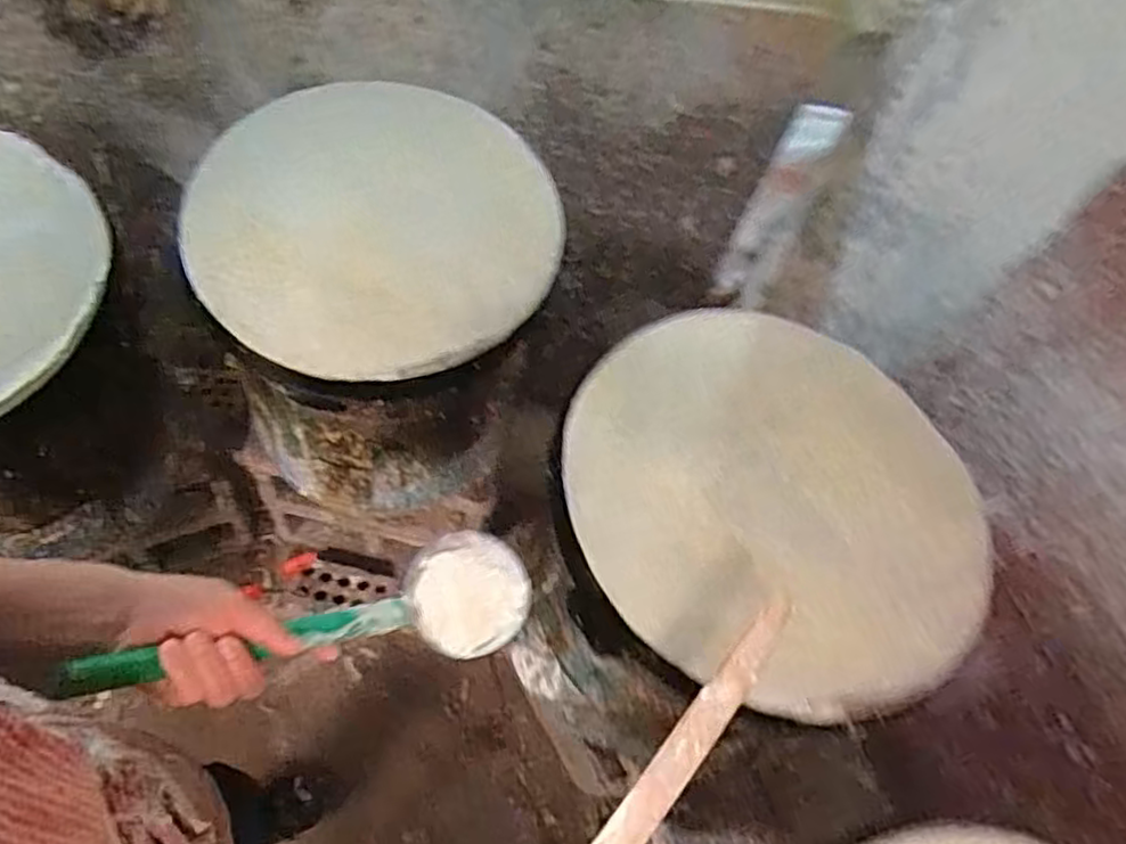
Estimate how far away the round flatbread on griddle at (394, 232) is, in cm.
79.0
